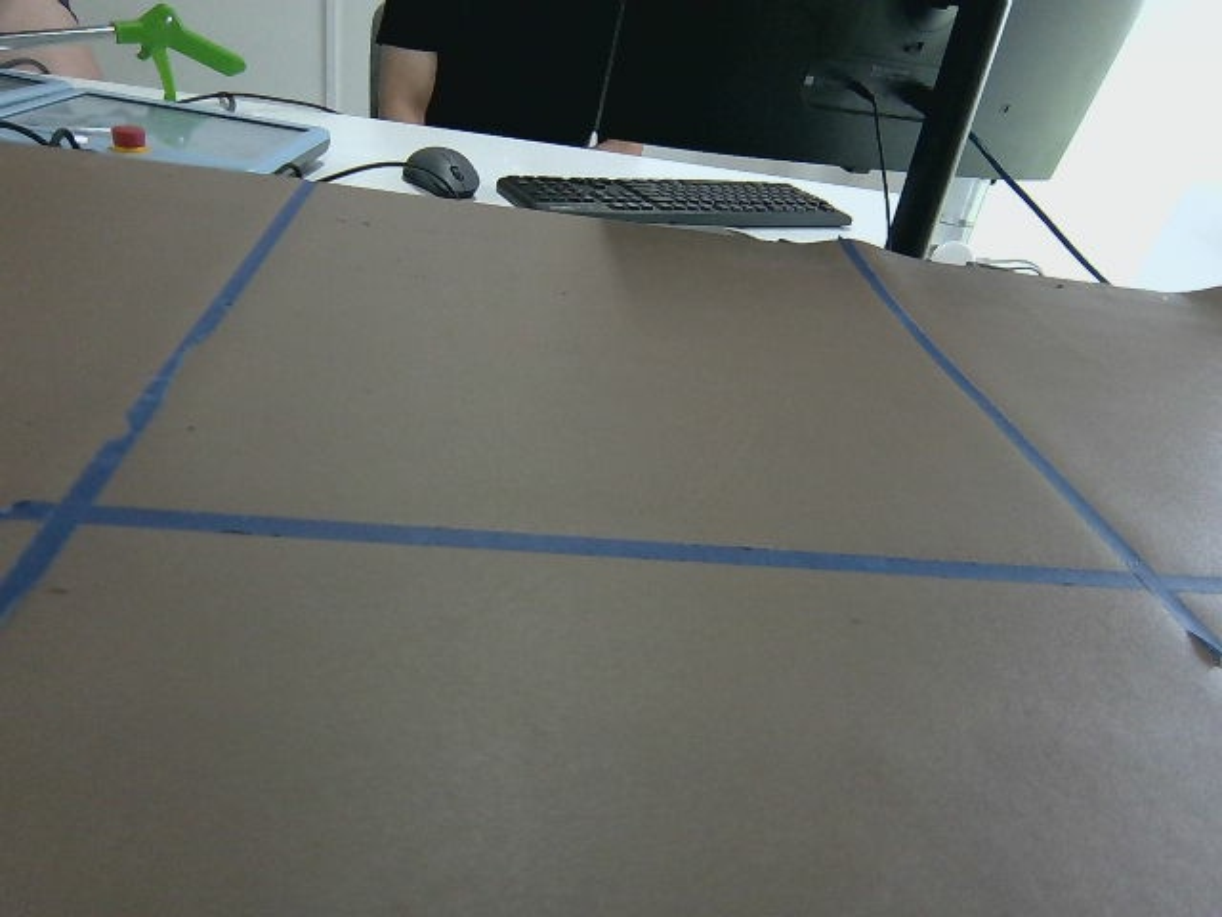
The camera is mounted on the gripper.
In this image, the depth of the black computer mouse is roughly 98.9 cm.
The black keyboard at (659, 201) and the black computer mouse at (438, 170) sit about 26.0 cm from each other.
